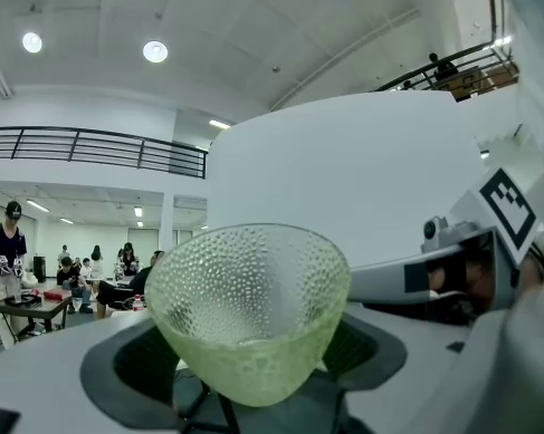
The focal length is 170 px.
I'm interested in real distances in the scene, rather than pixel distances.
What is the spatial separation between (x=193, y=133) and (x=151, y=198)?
3035 mm

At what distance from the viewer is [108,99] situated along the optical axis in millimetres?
2480

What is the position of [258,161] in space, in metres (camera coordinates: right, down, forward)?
(-0.176, -0.784, 2.294)

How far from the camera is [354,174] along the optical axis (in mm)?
1322

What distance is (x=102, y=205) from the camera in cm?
322.4

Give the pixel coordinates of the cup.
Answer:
(249,304)

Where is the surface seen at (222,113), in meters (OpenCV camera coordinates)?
(-1.357, -3.059, 4.348)

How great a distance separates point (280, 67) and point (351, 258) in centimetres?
558.3

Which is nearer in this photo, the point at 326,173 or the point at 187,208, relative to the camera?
the point at 326,173

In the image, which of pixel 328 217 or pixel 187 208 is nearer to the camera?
pixel 328 217

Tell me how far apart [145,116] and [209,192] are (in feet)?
8.546

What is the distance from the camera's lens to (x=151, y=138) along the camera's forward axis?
3047mm

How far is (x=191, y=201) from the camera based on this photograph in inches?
159.85

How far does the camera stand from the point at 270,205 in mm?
2048

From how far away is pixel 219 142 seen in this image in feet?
11.149

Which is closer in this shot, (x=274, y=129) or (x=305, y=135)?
(x=305, y=135)

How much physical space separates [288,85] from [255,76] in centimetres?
115.1

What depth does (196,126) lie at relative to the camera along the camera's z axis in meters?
5.321
